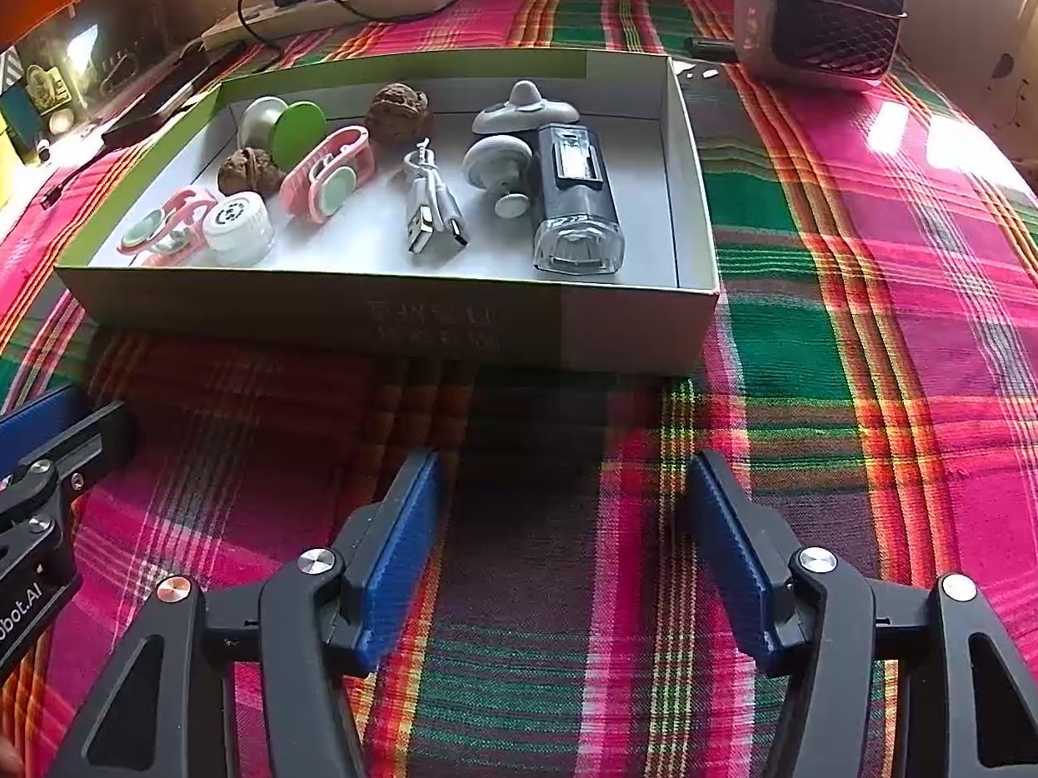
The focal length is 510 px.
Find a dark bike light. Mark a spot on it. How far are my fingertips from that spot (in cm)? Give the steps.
Where the fingertips would meet: pixel (565, 472), depth ≈ 12.9 cm
Dark bike light: pixel (576, 206), depth ≈ 15.3 cm
Forward = object depth - fingertip depth = 15.3 - 12.9 = 2.4 cm
Right of the fingertips ≈ 0.3 cm
Down from the fingertips ≈ -7.4 cm
Straight-line distance = √(forward² + right² + down²) = √(2.4² + 0.3² + (-7.4)²) = 7.8 cm
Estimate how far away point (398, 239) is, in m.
0.176
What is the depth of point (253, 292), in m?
0.125
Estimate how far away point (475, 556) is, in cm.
11.2
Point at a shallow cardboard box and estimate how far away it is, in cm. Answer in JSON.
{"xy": [391, 311], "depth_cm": 12.7}
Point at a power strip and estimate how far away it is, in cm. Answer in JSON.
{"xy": [328, 10], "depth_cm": 35.0}
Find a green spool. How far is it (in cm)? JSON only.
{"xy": [284, 129], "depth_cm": 18.5}
